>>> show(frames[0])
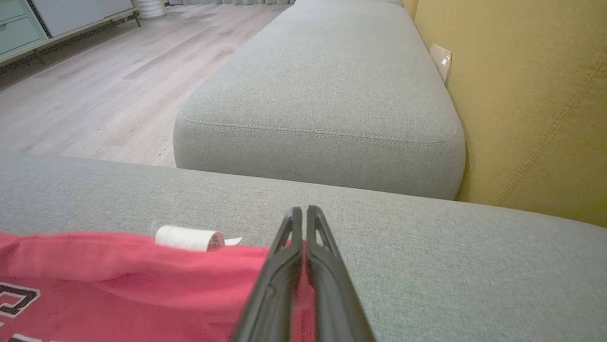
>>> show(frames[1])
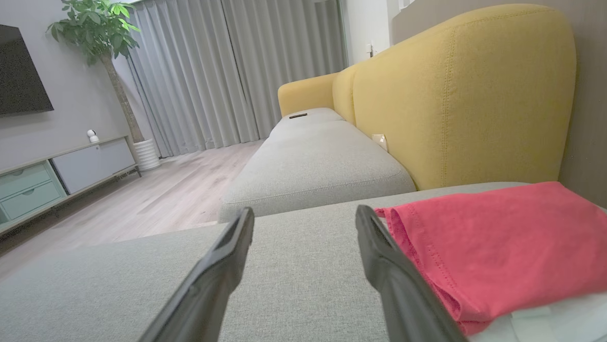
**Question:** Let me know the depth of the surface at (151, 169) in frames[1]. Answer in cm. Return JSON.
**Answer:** {"value_cm": 329.4}

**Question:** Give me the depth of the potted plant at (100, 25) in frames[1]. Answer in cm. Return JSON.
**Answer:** {"value_cm": 278.7}

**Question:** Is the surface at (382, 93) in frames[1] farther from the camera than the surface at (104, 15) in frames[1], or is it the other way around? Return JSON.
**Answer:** {"value": "surface at (104, 15) in frames[1]"}

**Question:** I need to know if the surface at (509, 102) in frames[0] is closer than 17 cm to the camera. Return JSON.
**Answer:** {"value": false}

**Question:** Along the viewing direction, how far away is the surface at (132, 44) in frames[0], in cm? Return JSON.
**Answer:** {"value_cm": 210.7}

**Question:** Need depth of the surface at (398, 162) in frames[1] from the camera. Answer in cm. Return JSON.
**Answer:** {"value_cm": 75.0}

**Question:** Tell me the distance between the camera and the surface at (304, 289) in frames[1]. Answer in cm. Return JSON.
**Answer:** {"value_cm": 26.0}

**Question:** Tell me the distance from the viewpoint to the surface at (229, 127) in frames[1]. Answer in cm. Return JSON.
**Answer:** {"value_cm": 394.9}

